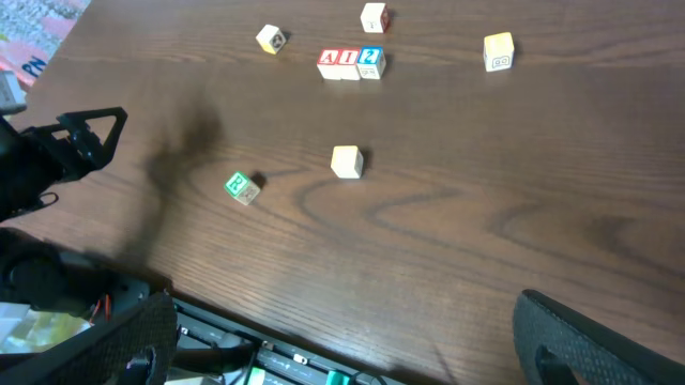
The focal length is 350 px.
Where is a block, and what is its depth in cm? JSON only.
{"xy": [498, 44], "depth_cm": 41.5}
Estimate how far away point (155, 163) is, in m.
0.572
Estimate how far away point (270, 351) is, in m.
0.383
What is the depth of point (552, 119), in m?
0.389
